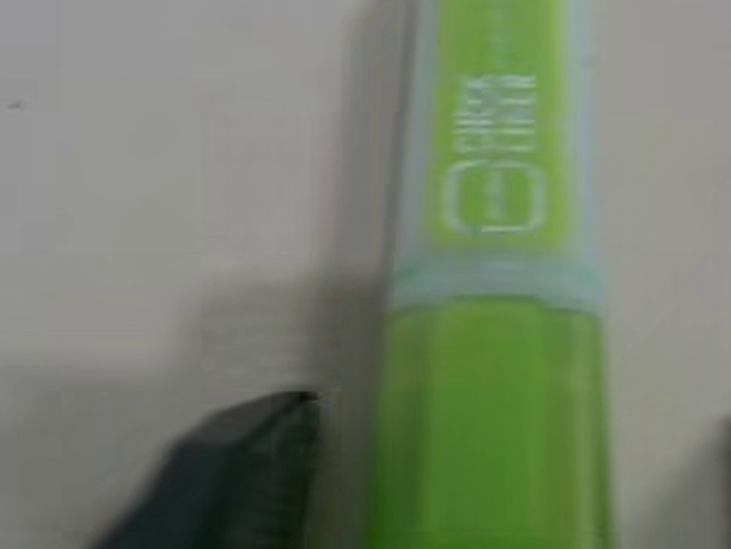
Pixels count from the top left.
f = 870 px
Q: Give me the direct distance from the green highlighter near (495,298) to pixel (309,484). Give it in m. A rough figure will do.
A: Straight line: 0.03 metres.
Q: Range to the green highlighter near (495,298)? Give it in m. A rough figure will do.
A: It's about 0.09 metres away.
Q: If I'm looking through this camera, how far away is pixel (62,333)? Give it in m. A rough figure will do.
A: Its depth is about 0.12 metres.
Q: the depth at pixel (309,484)? Give it in m. A rough figure will do.
A: Roughly 0.10 metres.
Q: Range to pixel (465,388)? Give it in m. A rough figure will do.
A: Estimated at 0.09 metres.
Q: Is pixel (578,351) farther from the camera than pixel (138,399)?
A: nope
